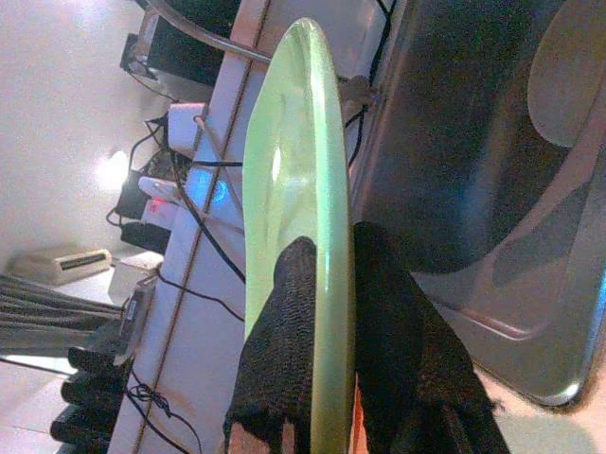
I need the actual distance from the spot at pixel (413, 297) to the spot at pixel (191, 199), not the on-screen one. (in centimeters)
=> They're about 54.4 centimetres apart.
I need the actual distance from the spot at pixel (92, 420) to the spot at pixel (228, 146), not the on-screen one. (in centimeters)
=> They're about 51.4 centimetres apart.
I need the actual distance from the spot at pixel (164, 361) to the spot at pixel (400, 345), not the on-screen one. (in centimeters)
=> They're about 61.3 centimetres apart.
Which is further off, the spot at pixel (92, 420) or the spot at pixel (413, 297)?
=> Probably the spot at pixel (92, 420).
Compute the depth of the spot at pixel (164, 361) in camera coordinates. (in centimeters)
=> Estimated at 59.8 centimetres.
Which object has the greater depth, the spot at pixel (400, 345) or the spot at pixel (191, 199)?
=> The spot at pixel (191, 199) is deeper.
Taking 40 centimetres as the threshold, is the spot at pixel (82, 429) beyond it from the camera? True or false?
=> true
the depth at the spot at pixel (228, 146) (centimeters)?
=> About 59.6 centimetres from the camera.
